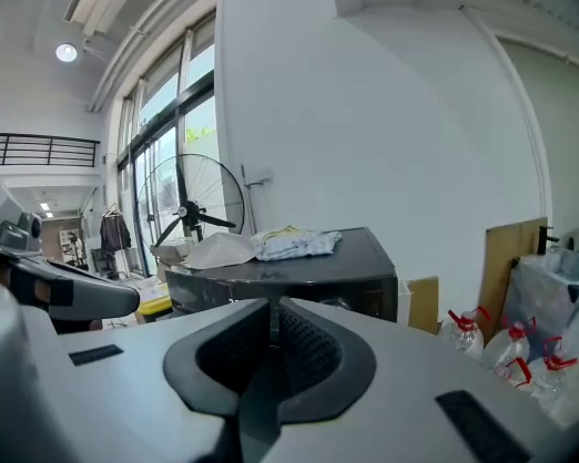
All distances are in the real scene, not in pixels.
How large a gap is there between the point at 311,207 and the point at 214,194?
69.6cm

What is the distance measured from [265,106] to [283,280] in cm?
115.6

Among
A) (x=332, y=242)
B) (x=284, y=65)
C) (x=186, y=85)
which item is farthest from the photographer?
(x=186, y=85)

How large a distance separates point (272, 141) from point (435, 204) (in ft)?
3.40

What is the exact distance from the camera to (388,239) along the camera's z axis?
873 mm

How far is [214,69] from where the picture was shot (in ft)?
3.32

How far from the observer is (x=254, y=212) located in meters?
1.12

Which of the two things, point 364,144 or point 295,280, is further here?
point 364,144

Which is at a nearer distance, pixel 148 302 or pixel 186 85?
pixel 148 302

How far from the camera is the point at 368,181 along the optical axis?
2.797ft

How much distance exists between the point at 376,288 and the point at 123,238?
135.09 inches

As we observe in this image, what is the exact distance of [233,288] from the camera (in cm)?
31.1

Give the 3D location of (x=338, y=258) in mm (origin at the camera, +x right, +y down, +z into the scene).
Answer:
(105, 58, 352)

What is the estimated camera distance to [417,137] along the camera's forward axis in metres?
0.71

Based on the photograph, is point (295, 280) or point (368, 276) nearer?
point (368, 276)

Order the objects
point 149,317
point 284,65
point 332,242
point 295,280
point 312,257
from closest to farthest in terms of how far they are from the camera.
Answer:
point 295,280, point 312,257, point 332,242, point 149,317, point 284,65

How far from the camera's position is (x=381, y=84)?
70.3 cm

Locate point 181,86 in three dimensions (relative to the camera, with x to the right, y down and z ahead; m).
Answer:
(-1.396, -1.853, 1.463)

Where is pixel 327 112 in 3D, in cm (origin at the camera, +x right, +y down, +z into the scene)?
(23.6, -69.9, 84.2)

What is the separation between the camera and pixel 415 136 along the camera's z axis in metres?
0.71

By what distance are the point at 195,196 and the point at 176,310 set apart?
937 mm

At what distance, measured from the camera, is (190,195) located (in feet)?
3.67

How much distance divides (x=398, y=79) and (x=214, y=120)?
5.447ft
